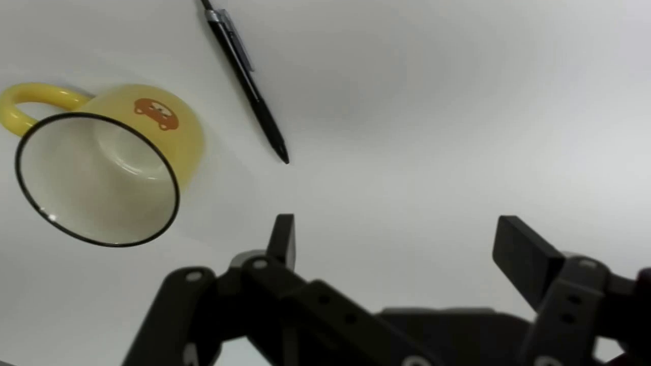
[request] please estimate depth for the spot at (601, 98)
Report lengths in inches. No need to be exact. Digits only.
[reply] 12
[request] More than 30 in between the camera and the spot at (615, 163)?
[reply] No.
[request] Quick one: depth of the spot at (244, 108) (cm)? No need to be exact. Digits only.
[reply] 30
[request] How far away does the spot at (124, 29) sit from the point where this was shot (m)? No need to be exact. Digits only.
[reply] 0.27
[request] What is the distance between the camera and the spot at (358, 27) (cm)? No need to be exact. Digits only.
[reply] 27
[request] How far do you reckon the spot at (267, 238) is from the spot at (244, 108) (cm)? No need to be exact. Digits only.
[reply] 13
